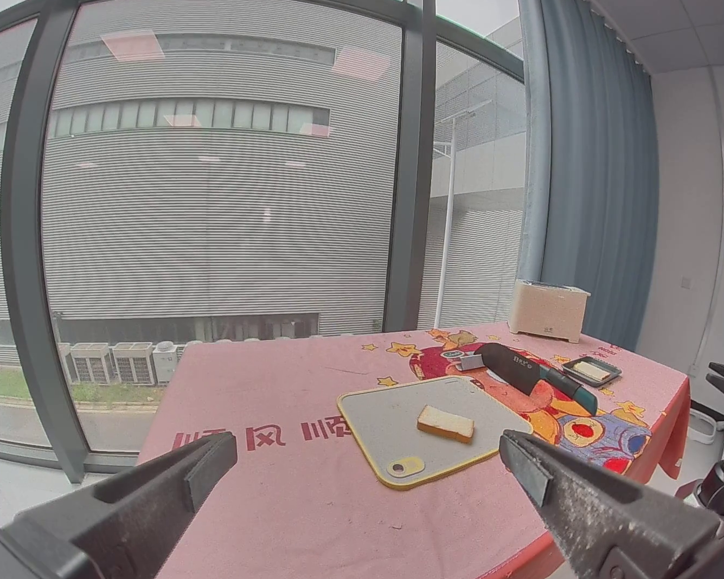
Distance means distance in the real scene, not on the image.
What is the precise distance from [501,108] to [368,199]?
0.78 m

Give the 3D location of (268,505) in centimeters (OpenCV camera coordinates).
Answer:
(-9.2, 21.3, 22.7)

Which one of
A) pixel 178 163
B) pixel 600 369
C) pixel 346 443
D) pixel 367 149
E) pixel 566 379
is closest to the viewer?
pixel 346 443

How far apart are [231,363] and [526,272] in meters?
1.23

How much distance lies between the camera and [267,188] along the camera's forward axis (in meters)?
0.97

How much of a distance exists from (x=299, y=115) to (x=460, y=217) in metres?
0.76

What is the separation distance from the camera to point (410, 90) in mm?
994

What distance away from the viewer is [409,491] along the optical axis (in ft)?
0.85

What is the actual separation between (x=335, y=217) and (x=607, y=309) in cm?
185.1

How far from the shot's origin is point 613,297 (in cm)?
153.1

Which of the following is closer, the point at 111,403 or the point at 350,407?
the point at 350,407

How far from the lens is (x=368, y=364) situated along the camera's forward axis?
1.850 feet

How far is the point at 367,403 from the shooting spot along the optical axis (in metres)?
0.42

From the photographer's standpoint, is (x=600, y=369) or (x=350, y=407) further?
(x=600, y=369)

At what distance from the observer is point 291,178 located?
0.99 meters

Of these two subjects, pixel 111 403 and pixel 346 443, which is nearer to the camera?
pixel 346 443

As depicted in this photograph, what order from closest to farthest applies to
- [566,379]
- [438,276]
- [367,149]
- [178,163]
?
[566,379], [178,163], [367,149], [438,276]

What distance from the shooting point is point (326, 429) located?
35.6 cm

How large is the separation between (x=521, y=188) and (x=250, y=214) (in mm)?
1234

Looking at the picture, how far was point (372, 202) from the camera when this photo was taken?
1120 mm

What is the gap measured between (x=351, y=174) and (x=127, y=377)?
3.991 feet

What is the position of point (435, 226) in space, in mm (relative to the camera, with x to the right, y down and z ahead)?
(296, -255, 1118)

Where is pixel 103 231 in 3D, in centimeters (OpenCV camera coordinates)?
(-91.5, -21.7, 77.8)
